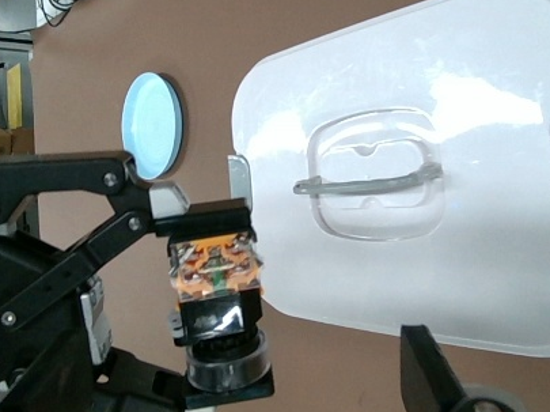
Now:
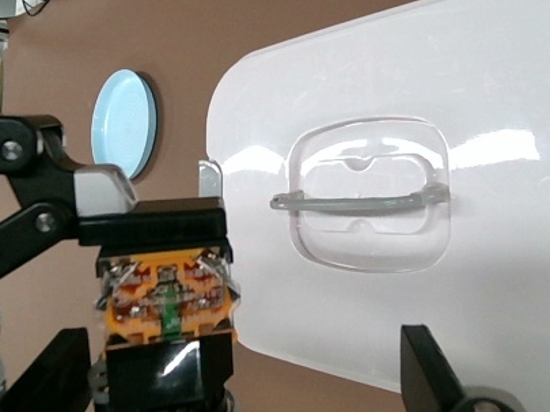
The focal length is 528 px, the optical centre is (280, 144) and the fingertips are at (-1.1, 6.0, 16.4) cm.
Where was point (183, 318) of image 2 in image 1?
[227, 280]
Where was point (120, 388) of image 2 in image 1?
[189, 327]
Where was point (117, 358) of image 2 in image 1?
[186, 308]
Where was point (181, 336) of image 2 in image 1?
[226, 291]
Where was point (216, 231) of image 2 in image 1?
[244, 222]
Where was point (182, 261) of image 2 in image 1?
[223, 243]
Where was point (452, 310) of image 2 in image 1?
[449, 268]
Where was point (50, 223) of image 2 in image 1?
[137, 224]
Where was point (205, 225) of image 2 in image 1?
[237, 218]
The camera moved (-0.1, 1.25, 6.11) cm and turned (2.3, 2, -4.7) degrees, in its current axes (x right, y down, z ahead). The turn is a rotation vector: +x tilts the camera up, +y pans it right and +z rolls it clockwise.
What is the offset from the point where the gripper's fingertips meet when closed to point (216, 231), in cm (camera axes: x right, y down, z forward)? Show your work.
In image 1: (244, 222)
Lens distortion: small
Without the rotation = (244, 222) rotated by (-2.3, -2, 4.7) degrees = (218, 240)
Disparity in y = 240 − 231 = 9 px, too small to triangulate
Depth by eye ≈ 16.2 cm
Right of the camera = (x − centre x) × depth / focal length = (216 − 280) × 16.2 / 528 = -2.0 cm
Down from the camera = (y − centre y) × depth / focal length = (231 − 144) × 16.2 / 528 = 2.7 cm
Offset = (right, down, depth) − fingertips = (-2.0, 2.7, 16.2) − (-1.1, 6.0, 16.4) = (-0.9, -3.3, -0.2) cm
Between the fingers? no
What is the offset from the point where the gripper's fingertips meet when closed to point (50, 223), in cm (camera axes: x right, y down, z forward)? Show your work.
In image 1: (137, 224)
Lens distortion: small
Without the rotation = (137, 224) rotated by (-2.3, -2, 4.7) degrees = (109, 234)
Disparity in x = 109 − 50 = 59 px
Pixels from centre = 109 − 280 = -171 px
Depth = (focal length × move right − pixels from centre × move ahead) / disparity = (528 × (-0.1) − (-171) × 6.11) / 59 = (-52.8 − (-1044.81)) / 59 = 992.01 / 59 = 16.8 cm
Right of the camera = (x − centre x) × depth / focal length = (50 − 280) × 16.8 / 528 = -7.3 cm
Down from the camera = (y − centre y) × depth / focal length = (223 − 144) × 16.8 / 528 = 2.5 cm
Offset = (right, down, depth) − fingertips = (-7.3, 2.5, 16.8) − (-1.1, 6.0, 16.4) = (-6.2, -3.5, 0.4) cm
Between the fingers? no
